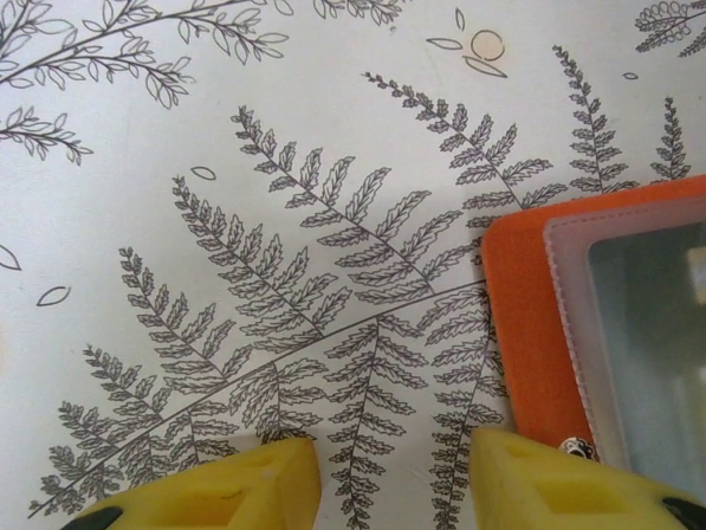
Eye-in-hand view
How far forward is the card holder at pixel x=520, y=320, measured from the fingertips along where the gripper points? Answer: ~1.0 cm.
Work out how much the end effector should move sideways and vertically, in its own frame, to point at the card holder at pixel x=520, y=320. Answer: Right 2.6 cm, up 2.6 cm.
